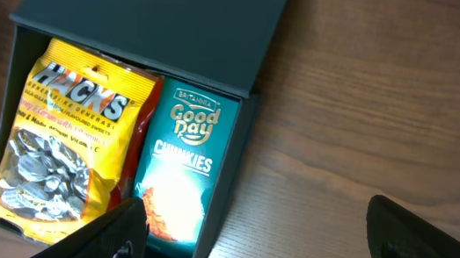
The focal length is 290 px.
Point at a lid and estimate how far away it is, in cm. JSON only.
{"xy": [179, 13], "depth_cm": 21.9}
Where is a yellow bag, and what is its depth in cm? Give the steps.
Position in the image: (85, 93)
Edge pixels: (33, 239), (100, 57)
Size in pixels = √((100 − 33)² + (239 − 57)²) = 194 px
Real size ≈ 16.9 cm
Distance = focal length × real size / size in pixels = 290 × 16.9 / 194 = 25.3 cm
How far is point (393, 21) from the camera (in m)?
0.251
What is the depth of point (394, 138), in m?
0.262
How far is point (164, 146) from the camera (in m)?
0.251
